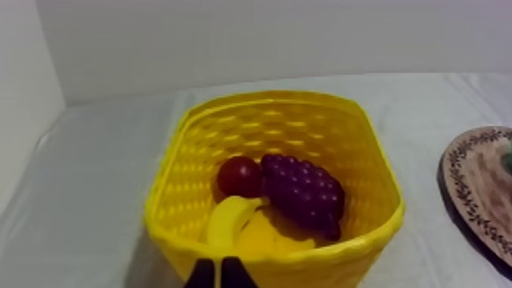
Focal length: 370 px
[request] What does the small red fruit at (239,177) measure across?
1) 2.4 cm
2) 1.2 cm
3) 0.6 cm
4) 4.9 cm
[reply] 4) 4.9 cm
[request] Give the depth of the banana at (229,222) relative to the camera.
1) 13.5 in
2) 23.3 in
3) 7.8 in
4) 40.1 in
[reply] 1) 13.5 in
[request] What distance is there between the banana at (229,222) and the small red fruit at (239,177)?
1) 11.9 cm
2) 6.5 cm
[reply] 2) 6.5 cm
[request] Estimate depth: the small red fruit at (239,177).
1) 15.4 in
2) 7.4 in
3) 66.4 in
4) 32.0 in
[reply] 1) 15.4 in
